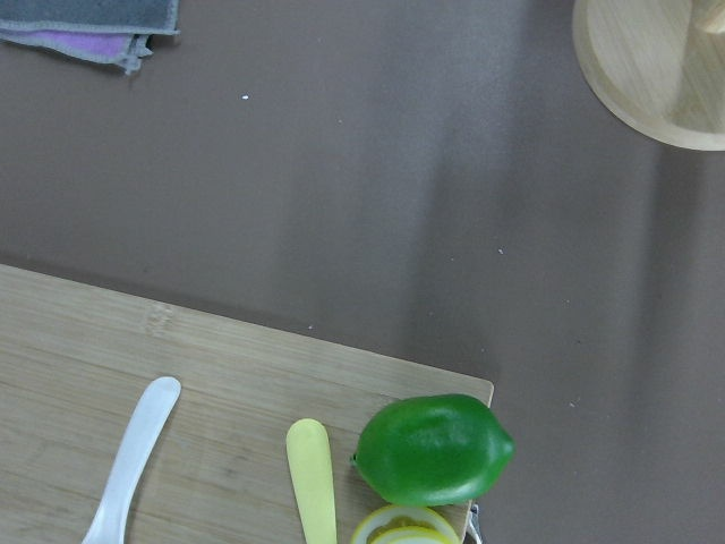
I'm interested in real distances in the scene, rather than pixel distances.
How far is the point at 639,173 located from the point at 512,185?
0.073 metres

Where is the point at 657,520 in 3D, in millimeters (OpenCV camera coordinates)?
(154, 131, 273)

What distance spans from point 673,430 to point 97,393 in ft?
1.029

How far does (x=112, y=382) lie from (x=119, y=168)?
0.132 metres

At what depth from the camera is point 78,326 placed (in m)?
0.297

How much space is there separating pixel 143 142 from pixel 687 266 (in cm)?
33.1

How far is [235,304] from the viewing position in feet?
1.009

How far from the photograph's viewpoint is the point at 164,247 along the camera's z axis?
0.317 metres

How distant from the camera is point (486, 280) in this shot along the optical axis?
29.9 cm

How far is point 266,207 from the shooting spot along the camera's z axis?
31.6 centimetres

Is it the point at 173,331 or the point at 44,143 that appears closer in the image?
the point at 173,331

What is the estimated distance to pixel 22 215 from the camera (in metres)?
0.326

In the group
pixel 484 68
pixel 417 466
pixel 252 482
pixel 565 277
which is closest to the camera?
pixel 417 466

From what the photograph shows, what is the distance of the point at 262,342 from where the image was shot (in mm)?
287

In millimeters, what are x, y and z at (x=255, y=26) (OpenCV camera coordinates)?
(-70, -156, 336)

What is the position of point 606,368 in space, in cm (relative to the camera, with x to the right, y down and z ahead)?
(13.3, 5.4, 28.7)

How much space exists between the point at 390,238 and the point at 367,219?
1.8 cm

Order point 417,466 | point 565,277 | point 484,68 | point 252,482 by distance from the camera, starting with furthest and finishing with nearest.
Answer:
point 484,68
point 565,277
point 252,482
point 417,466

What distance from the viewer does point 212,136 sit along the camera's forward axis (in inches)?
12.82

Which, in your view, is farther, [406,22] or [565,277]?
[406,22]

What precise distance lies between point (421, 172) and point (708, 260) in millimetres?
168

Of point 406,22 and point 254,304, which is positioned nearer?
point 254,304

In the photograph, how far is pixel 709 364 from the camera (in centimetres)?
28.4
